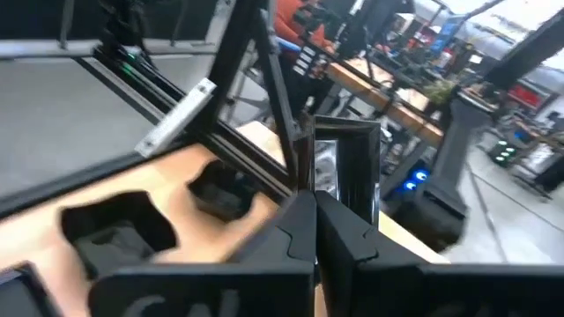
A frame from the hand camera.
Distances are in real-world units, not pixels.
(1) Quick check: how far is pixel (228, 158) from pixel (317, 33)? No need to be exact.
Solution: 142 cm.
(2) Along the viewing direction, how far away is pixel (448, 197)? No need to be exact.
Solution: 37 cm.
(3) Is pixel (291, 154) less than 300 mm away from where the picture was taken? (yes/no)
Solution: No.
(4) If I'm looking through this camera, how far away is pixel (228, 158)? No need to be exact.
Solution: 48 cm.
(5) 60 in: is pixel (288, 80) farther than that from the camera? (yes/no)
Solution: Yes.
